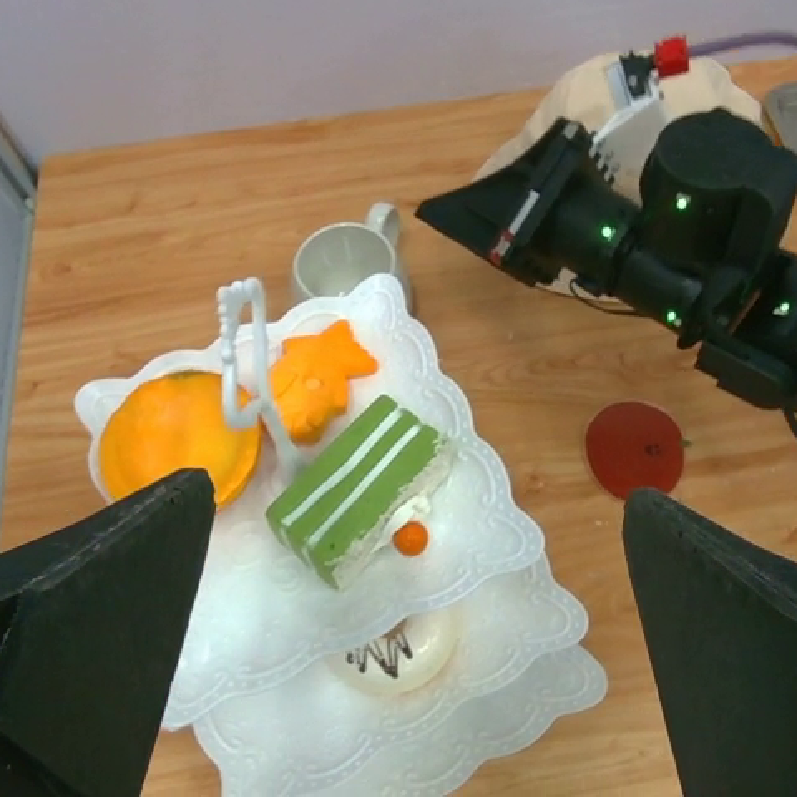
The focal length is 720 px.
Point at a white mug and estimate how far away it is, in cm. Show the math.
Position in the image: (346, 253)
Edges: (298, 249), (397, 257)
Apparent size = sqrt((397 - 298)**2 + (257 - 249)**2) = 99 px
Physical size ~ 7.7 cm
Depth = focal length * physical size / apparent size = 720 * 7.7 / 99 = 56.0 cm
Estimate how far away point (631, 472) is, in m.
0.550
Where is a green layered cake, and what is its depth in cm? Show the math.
Position in the image: (379, 465)
Edges: (299, 555), (421, 421)
Apparent size = sqrt((421 - 299)**2 + (555 - 421)**2) = 181 px
Physical size ~ 6.4 cm
Depth = focal length * physical size / apparent size = 720 * 6.4 / 181 = 25.5 cm
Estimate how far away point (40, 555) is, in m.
0.095
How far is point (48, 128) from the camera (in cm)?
69.7
